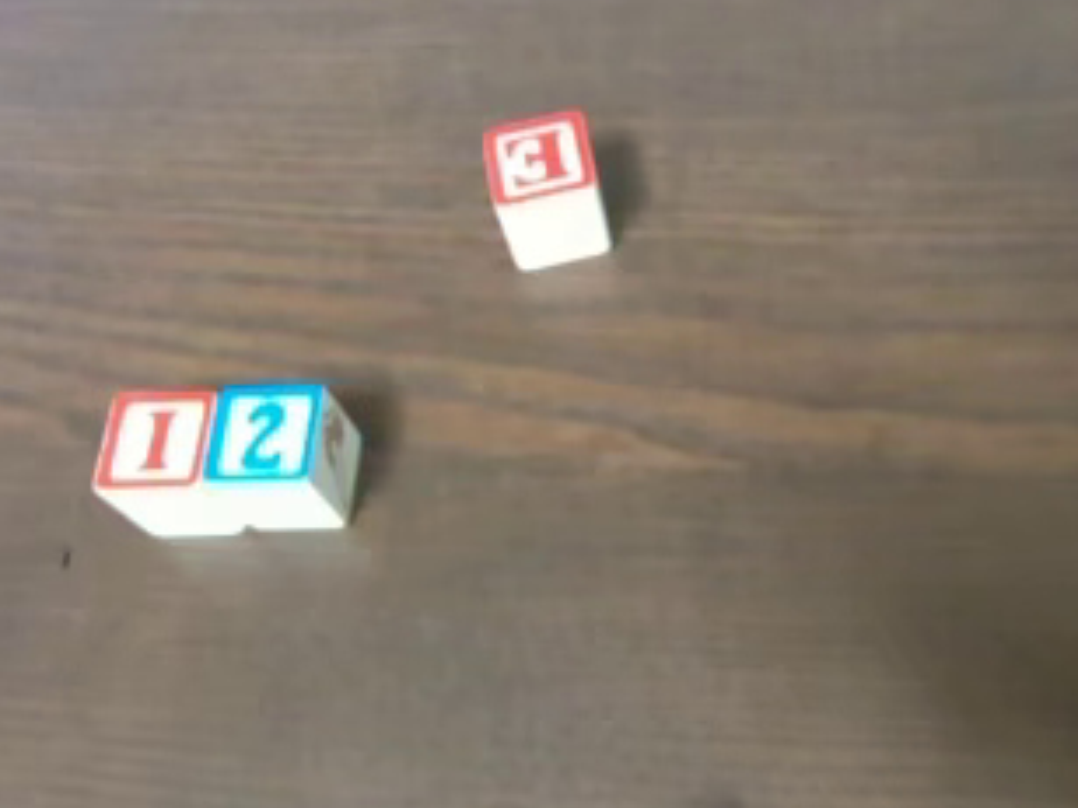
(1) Depth reading at the cube at <547, 201>? Use m.
Solution: 0.325 m.
(2) Let's figure out how wide the cube at <547, 201> is. Use m.
Solution: 0.030 m.
